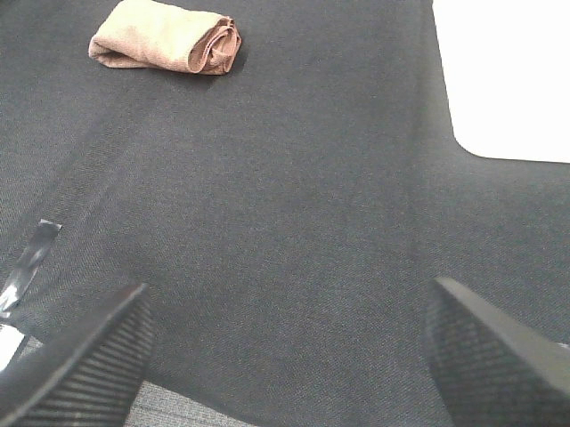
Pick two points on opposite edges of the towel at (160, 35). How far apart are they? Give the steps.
Real span ≈ 17.4 cm
Endpoints: (97, 31), (241, 41)
Apparent span = √((241 − 97)² + (41 − 31)²) = 144 px
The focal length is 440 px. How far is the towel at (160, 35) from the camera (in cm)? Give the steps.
Depth = focal length × real span / apparent span = 440 × 17.4 / 144 = 53.2 cm
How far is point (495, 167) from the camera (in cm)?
43.4
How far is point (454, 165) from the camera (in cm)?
43.9
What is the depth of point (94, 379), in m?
0.09
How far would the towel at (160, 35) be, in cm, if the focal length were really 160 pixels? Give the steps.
Depth = focal length × real span / apparent span = 160 × 17.4 / 144 = 19.3 cm
